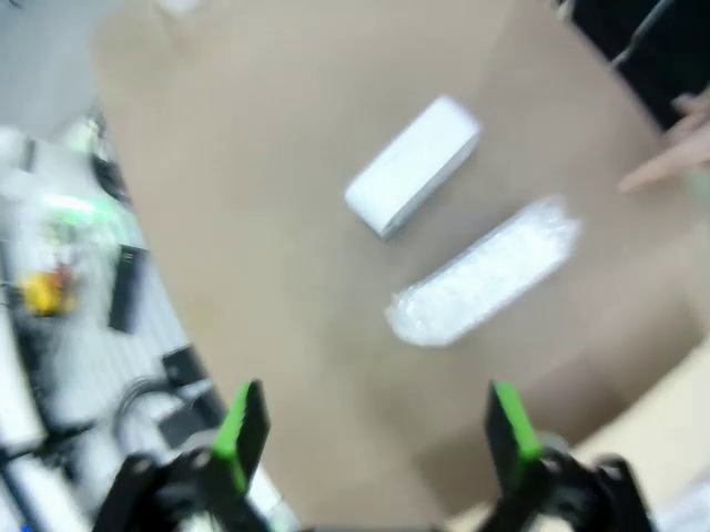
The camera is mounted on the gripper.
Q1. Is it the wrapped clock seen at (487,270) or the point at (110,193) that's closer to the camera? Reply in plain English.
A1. I'd say the wrapped clock seen at (487,270).

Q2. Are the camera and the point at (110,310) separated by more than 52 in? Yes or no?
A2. no

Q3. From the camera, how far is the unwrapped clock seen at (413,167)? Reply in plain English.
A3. Depth: 13.2 in.

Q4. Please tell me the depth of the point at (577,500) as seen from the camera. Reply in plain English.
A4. 3.1 in.

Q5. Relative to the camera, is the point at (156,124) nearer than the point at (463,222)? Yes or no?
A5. no

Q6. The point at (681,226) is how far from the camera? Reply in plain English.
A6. I'd estimate 13.6 in.

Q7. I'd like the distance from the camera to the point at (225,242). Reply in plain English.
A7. It's roughly 17.3 in from the lens.

